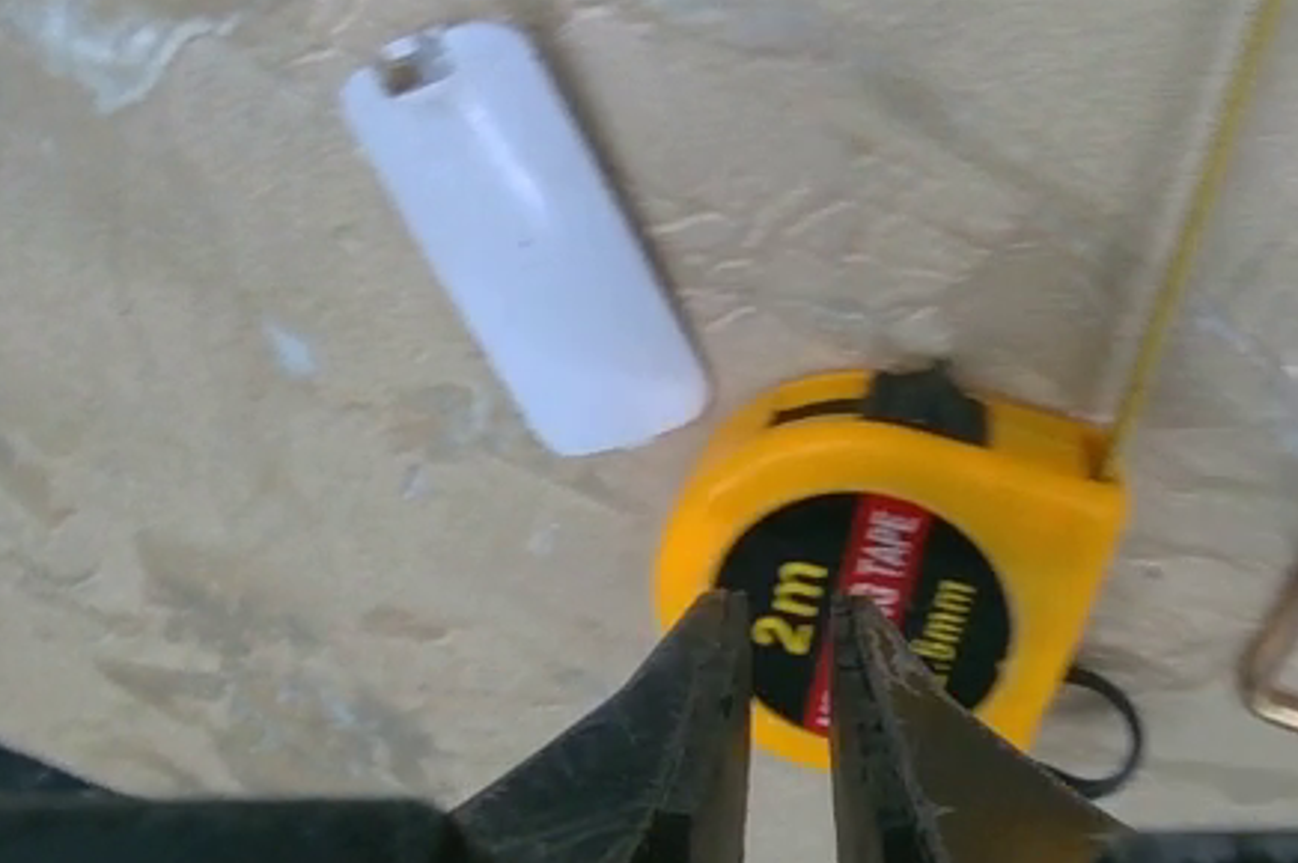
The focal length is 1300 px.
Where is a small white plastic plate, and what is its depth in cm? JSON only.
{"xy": [459, 120], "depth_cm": 15.7}
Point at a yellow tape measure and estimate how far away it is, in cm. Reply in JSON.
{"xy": [924, 498], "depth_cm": 16.0}
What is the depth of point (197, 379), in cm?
19.2
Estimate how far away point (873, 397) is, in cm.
16.6
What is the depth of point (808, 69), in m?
0.157
